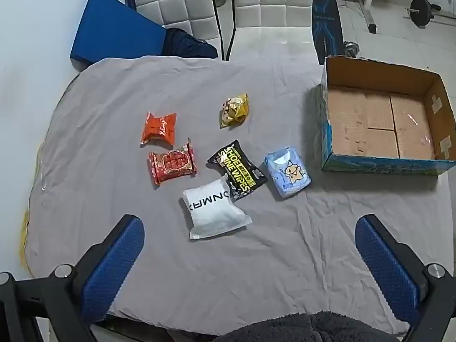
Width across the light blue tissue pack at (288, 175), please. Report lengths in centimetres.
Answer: 7.7 centimetres
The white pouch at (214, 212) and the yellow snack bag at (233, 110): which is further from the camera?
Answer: the yellow snack bag
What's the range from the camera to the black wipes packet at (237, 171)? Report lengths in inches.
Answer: 22.3 inches
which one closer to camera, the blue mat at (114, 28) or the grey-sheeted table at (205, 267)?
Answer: the grey-sheeted table
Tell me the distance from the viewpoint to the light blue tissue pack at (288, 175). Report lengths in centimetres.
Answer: 54.5 centimetres
